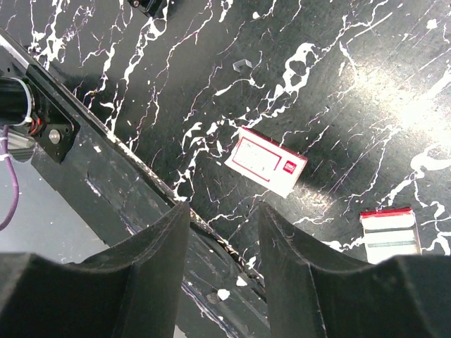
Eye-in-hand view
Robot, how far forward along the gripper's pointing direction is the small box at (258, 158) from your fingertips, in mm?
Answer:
93 mm.
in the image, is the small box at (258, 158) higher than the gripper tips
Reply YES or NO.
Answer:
YES.
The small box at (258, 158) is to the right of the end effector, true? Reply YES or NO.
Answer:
YES.
